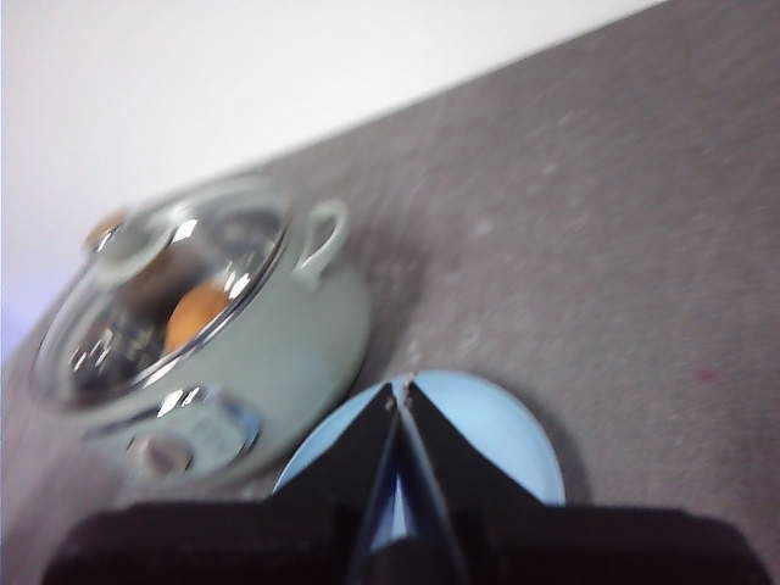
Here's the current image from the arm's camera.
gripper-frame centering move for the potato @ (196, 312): Left by 6.3 inches / down by 4.0 inches.
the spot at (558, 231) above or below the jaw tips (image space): Above.
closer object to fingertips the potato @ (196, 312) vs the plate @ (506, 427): The plate.
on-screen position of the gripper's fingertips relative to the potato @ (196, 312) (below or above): Below.
